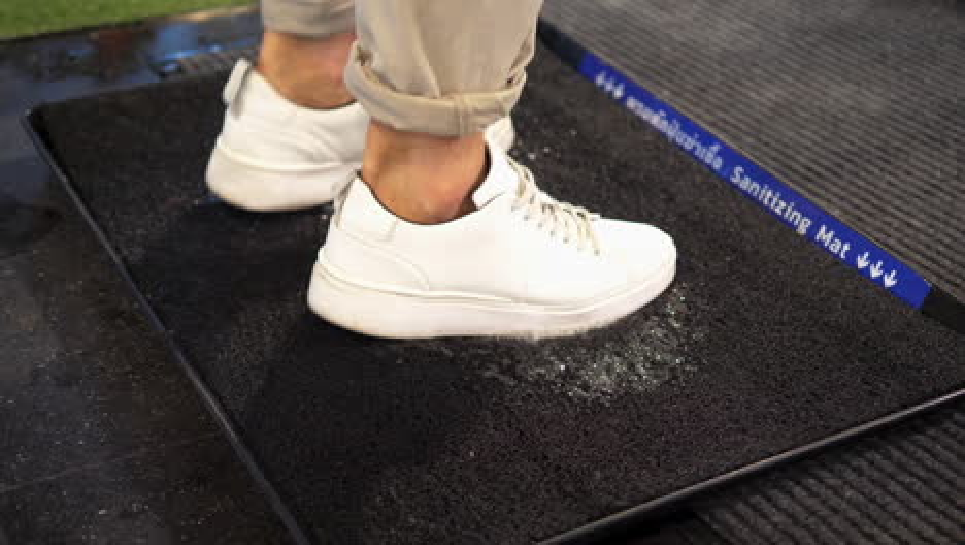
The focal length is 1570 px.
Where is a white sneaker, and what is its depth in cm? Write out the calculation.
Position in the image: (485, 265)
Endpoints: (316, 269), (675, 261)
Apparent size = √((675 - 316)² + (269 - 261)²) = 359 px
True size ≈ 29.0 cm
Depth = focal length × true size / apparent size = 1570 × 29.0 / 359 = 126.8 cm
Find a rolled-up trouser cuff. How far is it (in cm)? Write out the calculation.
Position in the image: (429, 108)
Endpoints: (349, 89), (508, 114)
Apparent size = √((508 - 349)² + (114 - 89)²) = 161 px
True size ≈ 12.1 cm
Depth = focal length × true size / apparent size = 1570 × 12.1 / 161 = 118.0 cm
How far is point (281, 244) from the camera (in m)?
1.386
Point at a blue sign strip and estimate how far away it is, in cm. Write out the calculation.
Position in the image: (761, 186)
Endpoints: (580, 62), (922, 298)
Apparent size = √((922 - 580)² + (298 - 62)²) = 416 px
True size ≈ 39.6 cm
Depth = focal length × true size / apparent size = 1570 × 39.6 / 416 = 149.5 cm
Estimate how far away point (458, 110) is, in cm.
117.5
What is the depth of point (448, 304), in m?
1.268
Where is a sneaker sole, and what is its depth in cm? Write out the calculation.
Position in the image: (464, 312)
Endpoints: (312, 308), (662, 292)
Apparent size = √((662 - 312)² + (308 - 292)²) = 350 px
True size ≈ 28.5 cm
Depth = focal length × true size / apparent size = 1570 × 28.5 / 350 = 127.8 cm
